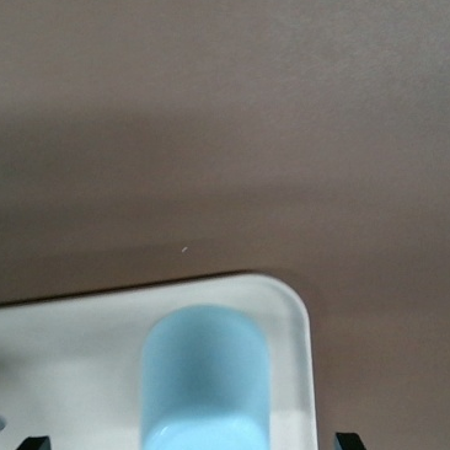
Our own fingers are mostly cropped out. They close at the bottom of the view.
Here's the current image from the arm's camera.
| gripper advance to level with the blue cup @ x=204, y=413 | 0.024 metres |
